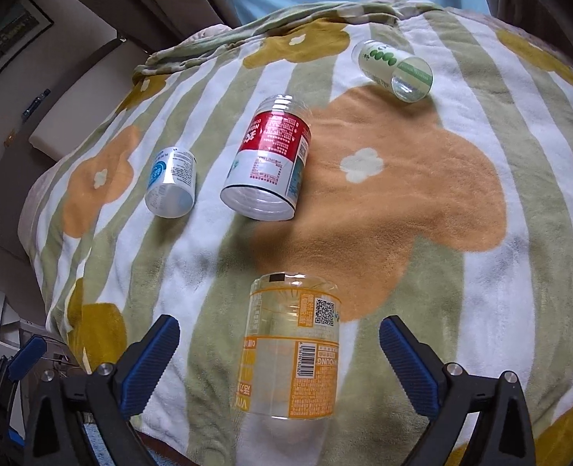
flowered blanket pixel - column 393, row 203
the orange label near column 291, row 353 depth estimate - 0.106m
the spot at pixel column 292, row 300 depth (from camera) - 0.120m
